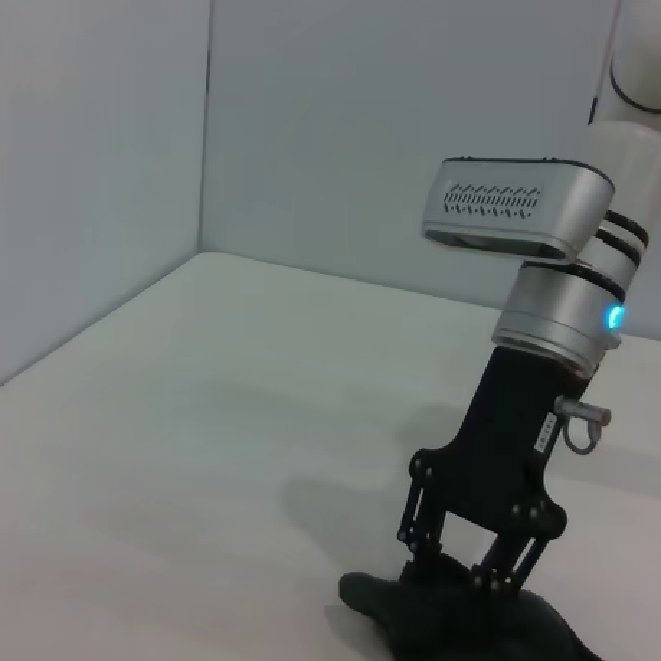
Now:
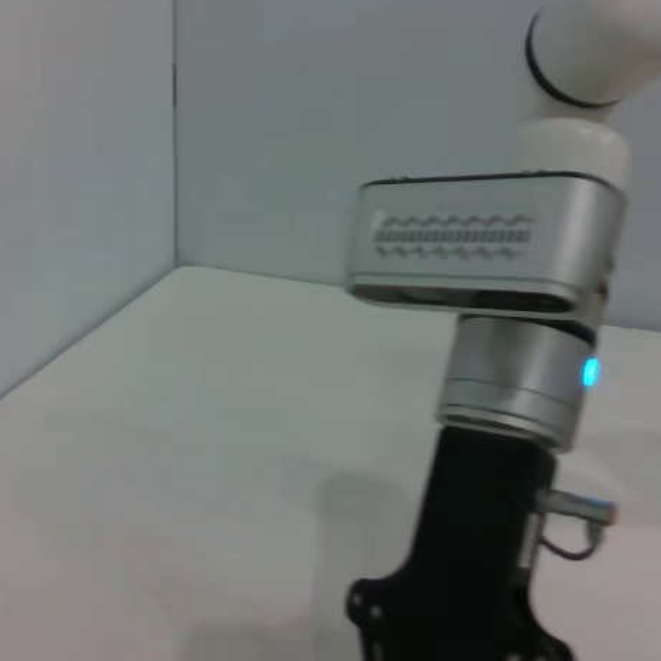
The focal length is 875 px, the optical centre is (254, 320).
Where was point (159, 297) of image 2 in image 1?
[180, 280]
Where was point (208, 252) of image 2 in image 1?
[230, 239]
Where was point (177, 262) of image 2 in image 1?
[200, 248]
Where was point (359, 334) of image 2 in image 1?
[375, 328]
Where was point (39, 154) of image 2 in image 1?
[74, 134]
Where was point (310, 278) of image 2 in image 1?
[329, 270]
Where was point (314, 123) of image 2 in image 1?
[343, 117]
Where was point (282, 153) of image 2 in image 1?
[310, 145]
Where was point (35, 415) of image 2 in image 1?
[57, 388]
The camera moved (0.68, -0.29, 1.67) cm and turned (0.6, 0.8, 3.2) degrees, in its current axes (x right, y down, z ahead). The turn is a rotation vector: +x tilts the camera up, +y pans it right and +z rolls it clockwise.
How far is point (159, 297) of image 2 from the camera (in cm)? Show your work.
Same point in image 1: (180, 280)
Lens distortion: small
With the camera's turn undone = (180, 280) rotated by (-0.6, -0.8, -3.2) degrees = (166, 294)
Shift in x = 166 − 159 = 7 px, too small to triangulate
Estimated depth ≈ 92.2 cm
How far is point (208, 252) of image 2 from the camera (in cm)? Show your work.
Same point in image 1: (230, 239)
Lens distortion: small
With the camera's turn undone = (230, 239) rotated by (-0.6, -0.8, -3.2) degrees = (214, 250)
Shift in x = 214 − 208 = 6 px, too small to triangulate
Estimated depth ≈ 99.8 cm
